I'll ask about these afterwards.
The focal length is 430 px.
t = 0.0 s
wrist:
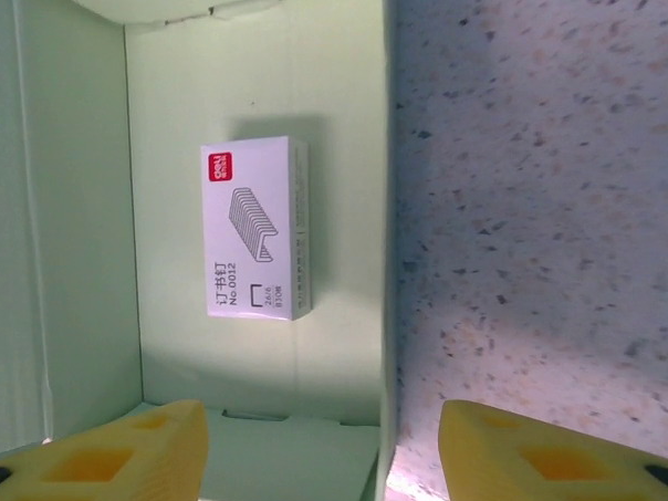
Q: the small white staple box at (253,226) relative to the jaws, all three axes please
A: 0.8 in to the left / 0.9 in up / 2.1 in forward
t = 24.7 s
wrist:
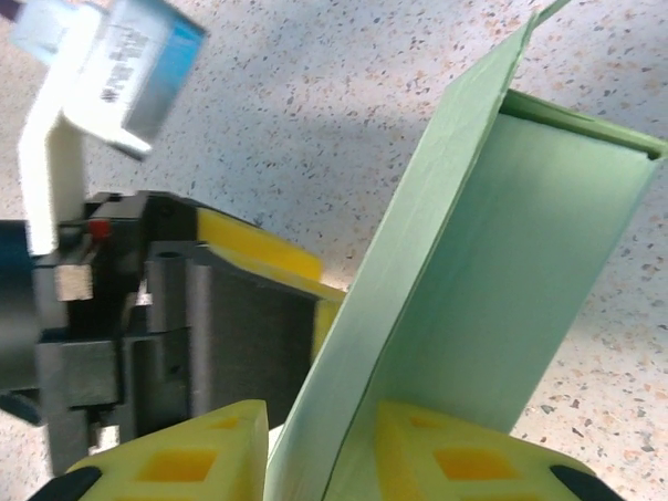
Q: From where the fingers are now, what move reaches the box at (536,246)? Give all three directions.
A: 1.7 in to the right / 1.4 in up / 0.5 in forward
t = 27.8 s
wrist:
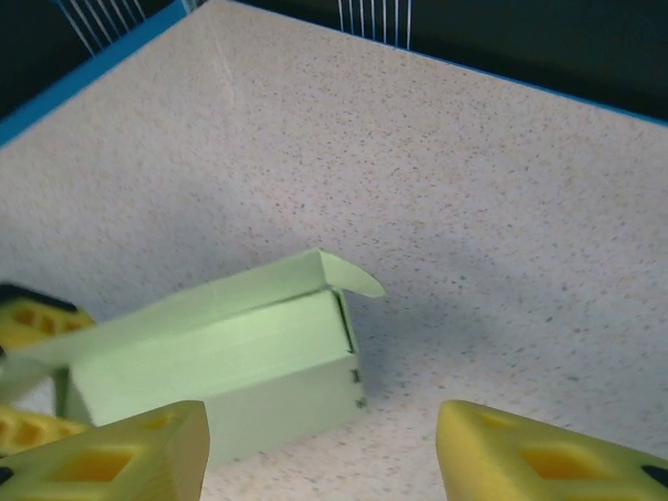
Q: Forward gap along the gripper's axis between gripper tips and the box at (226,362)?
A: About 3.9 in
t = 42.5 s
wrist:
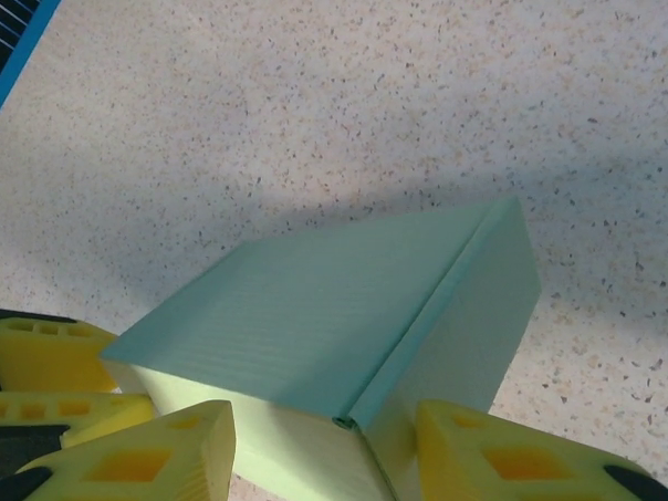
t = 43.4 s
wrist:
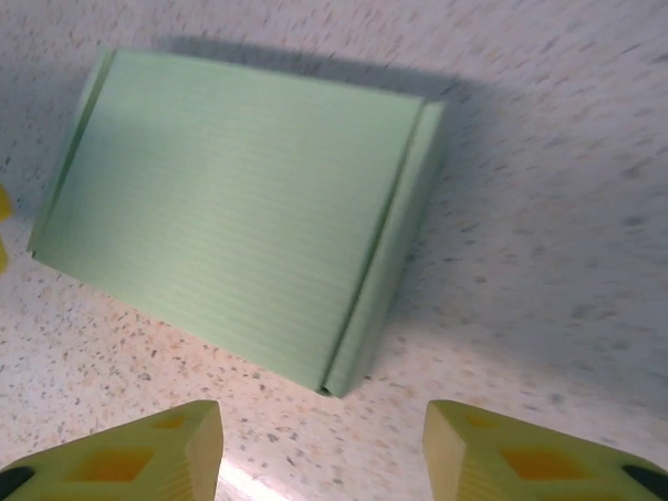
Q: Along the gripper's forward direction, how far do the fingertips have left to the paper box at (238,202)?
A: About 3.2 in
